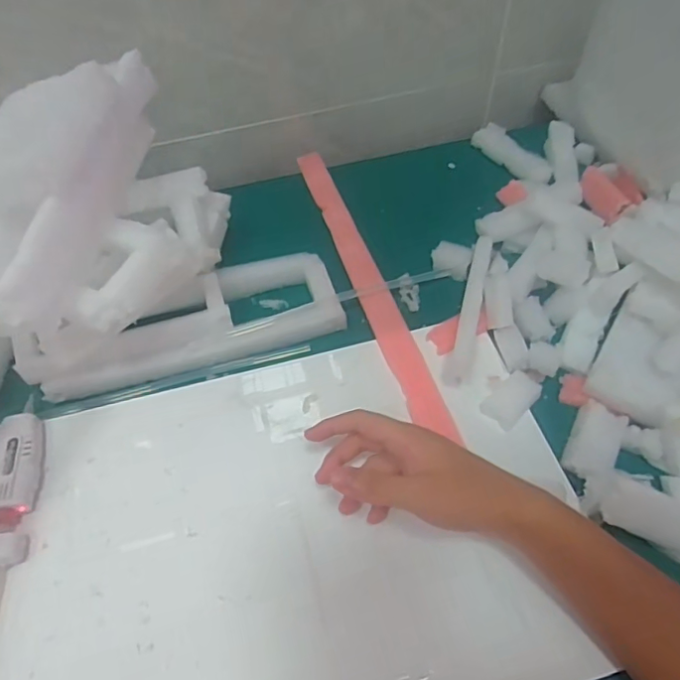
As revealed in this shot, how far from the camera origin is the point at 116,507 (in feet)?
1.433

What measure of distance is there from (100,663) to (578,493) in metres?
0.361

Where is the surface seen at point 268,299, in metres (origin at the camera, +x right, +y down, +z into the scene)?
(-0.073, -0.041, 0.565)

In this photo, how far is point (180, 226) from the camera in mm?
505

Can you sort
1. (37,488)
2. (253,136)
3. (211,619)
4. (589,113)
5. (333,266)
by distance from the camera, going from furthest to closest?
(253,136)
(589,113)
(333,266)
(37,488)
(211,619)

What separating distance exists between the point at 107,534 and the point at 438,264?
0.387 meters

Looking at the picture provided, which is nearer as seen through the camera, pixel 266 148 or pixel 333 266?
pixel 333 266

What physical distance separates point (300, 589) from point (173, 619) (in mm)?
90

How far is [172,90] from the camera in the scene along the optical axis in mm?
587

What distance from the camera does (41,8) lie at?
1.664 feet

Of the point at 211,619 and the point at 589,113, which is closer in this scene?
the point at 211,619

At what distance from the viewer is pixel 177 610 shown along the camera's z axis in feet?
1.290

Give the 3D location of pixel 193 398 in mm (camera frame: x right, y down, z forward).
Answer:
(-131, 52, 496)

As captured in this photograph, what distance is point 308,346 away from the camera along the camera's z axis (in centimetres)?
52.9

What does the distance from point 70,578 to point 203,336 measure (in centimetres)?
21.8

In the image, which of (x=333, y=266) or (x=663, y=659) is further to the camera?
(x=333, y=266)

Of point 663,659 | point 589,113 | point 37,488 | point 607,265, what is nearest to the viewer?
point 663,659

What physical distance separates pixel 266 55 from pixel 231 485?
0.438 meters

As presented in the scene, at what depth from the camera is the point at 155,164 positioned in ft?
2.179

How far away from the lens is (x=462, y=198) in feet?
2.132

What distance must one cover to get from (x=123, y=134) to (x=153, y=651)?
1.247ft

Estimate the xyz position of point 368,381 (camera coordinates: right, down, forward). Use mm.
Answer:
(26, 38, 500)

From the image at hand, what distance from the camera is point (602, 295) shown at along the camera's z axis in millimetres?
502
